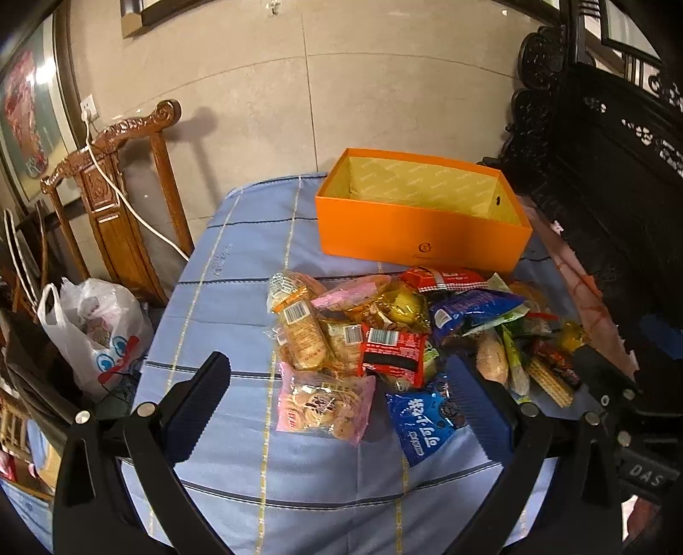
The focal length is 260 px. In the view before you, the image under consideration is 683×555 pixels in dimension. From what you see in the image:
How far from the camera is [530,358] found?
0.840 ft

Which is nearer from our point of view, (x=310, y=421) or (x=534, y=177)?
(x=310, y=421)

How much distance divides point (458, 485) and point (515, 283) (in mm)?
307

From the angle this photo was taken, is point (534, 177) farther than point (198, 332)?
Yes

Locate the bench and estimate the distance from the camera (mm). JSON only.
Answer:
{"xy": [238, 264], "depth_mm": 431}

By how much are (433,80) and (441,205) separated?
0.932ft

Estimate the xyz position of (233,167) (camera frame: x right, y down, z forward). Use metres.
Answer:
(-0.259, -0.282, 0.576)

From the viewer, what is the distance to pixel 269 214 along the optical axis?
524 mm

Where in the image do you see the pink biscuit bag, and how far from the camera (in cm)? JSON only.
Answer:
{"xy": [322, 403], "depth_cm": 22.8}

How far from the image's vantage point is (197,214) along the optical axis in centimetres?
67.2

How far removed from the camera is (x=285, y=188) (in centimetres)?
58.6

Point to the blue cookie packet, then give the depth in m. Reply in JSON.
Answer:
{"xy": [427, 420], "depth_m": 0.217}

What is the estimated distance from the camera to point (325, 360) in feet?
0.823

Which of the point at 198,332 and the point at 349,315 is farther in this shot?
the point at 198,332

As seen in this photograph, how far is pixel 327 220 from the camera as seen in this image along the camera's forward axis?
38.1 centimetres

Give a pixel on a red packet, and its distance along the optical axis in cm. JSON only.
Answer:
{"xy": [394, 351], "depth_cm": 24.5}

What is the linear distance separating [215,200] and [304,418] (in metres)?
0.622

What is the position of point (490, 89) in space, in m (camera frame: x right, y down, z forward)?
(0.343, -0.431, 0.396)

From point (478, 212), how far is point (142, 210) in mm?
947

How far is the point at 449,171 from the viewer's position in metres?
0.461

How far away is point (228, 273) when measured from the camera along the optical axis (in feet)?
1.375
